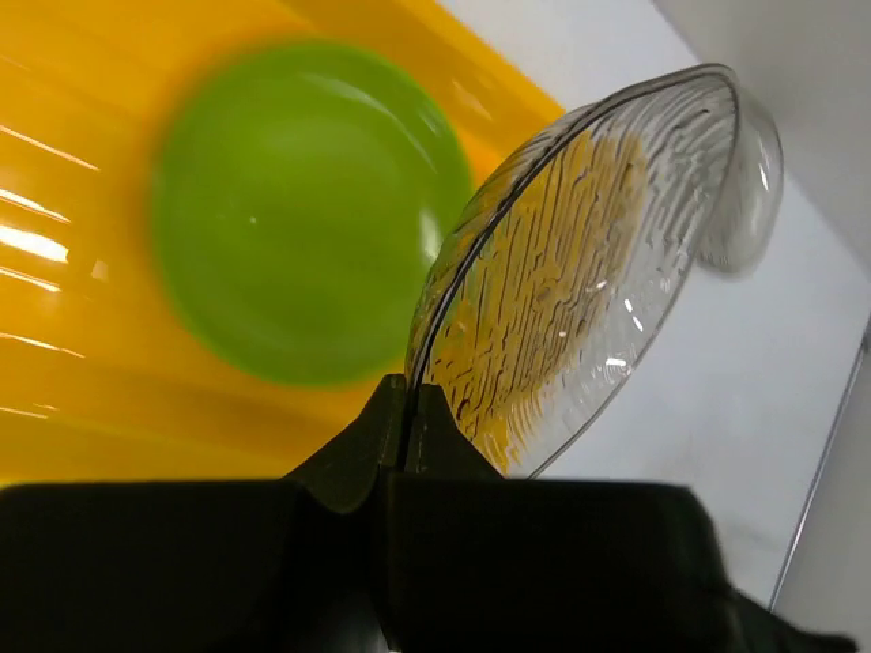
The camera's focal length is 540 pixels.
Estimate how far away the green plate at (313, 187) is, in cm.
26.4
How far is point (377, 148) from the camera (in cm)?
28.2
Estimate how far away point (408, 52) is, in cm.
25.9
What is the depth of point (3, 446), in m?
0.215
